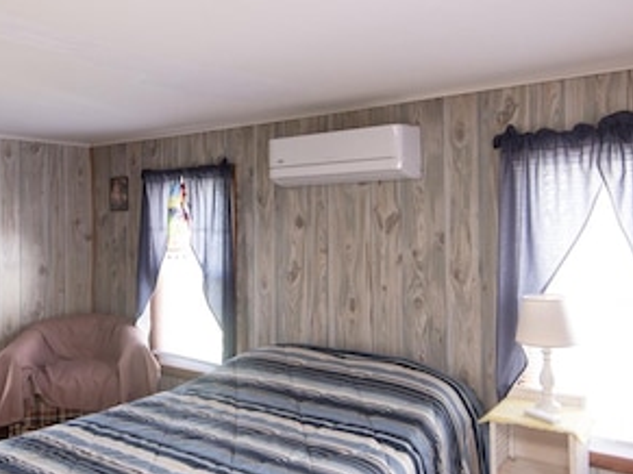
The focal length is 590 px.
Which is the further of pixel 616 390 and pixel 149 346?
pixel 149 346

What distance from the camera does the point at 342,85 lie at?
312cm

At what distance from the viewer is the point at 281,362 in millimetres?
3514

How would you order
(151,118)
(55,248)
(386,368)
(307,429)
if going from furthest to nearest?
(55,248)
(151,118)
(386,368)
(307,429)

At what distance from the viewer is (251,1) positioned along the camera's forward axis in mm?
1870

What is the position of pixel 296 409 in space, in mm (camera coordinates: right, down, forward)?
(-121, 845, 2959)

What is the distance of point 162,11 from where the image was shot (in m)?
1.92

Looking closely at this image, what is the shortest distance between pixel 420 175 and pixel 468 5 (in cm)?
149

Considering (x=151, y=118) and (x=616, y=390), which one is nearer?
(x=616, y=390)

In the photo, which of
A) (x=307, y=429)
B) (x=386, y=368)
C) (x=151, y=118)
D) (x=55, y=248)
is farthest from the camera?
(x=55, y=248)

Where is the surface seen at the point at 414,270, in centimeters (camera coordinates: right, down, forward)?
(52, 19, 350)

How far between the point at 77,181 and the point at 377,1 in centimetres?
371

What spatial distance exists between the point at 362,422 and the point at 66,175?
132 inches

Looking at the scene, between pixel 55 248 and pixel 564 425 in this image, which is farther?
pixel 55 248

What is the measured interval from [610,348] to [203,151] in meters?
2.79

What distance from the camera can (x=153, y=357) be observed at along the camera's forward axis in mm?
4235

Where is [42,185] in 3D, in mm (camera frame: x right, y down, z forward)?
(-2256, -419, 4566)

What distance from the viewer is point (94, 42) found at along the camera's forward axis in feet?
7.21

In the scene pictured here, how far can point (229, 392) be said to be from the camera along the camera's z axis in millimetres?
3179

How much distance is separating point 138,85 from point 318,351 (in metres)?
1.84

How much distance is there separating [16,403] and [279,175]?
2339 mm

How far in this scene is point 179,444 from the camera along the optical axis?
248 cm

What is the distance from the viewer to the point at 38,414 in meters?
3.98
